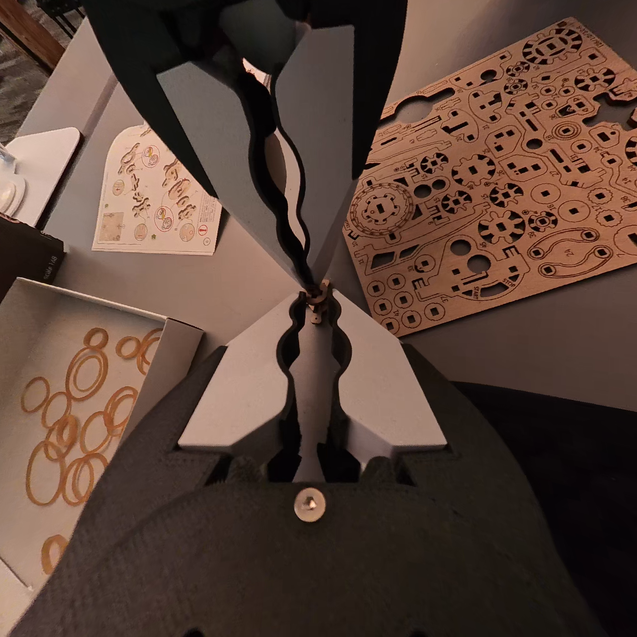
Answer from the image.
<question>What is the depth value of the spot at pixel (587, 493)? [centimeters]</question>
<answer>9.7 cm from the camera.</answer>
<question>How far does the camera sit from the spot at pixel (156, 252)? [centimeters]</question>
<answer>That's 22.6 cm.</answer>
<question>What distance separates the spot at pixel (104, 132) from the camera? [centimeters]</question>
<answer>About 31.1 cm.</answer>
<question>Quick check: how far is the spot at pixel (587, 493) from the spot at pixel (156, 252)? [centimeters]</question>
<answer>I'd say 29.3 cm.</answer>
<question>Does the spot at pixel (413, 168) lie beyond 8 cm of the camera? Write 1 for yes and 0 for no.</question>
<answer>1</answer>
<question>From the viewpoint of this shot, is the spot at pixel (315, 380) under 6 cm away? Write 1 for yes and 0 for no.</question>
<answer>0</answer>
